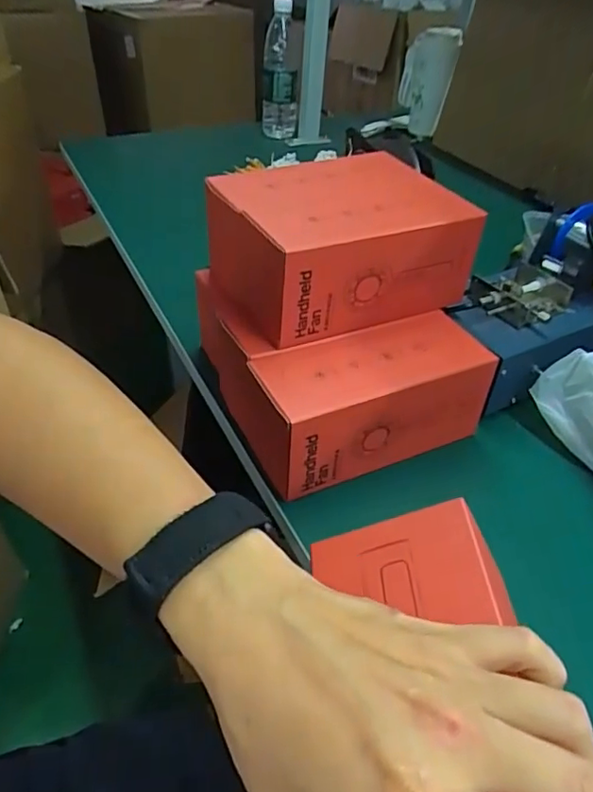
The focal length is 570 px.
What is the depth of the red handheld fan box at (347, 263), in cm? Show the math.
Opposite edges: (209, 266), (485, 224)
Real size ~ 23.9 cm
Size in the image = sqrt((485 - 209)**2 + (266 - 224)**2) = 279 px
Distance = focal length * real size / size in the image = 570 * 23.9 / 279 = 48.8 cm
